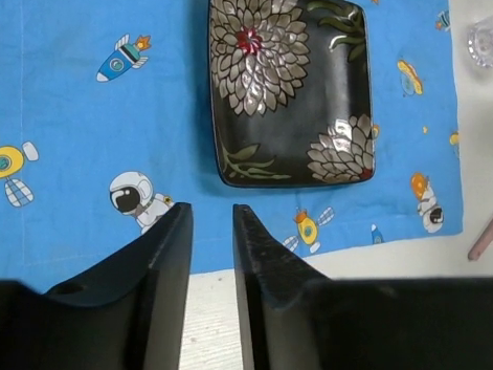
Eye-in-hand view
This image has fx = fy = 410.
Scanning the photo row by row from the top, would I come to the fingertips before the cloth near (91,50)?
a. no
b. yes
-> a.
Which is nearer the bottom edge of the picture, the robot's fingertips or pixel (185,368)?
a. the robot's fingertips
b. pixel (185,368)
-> b.
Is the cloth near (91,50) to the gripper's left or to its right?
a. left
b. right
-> a.
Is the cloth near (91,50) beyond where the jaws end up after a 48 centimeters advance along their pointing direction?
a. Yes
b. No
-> b.
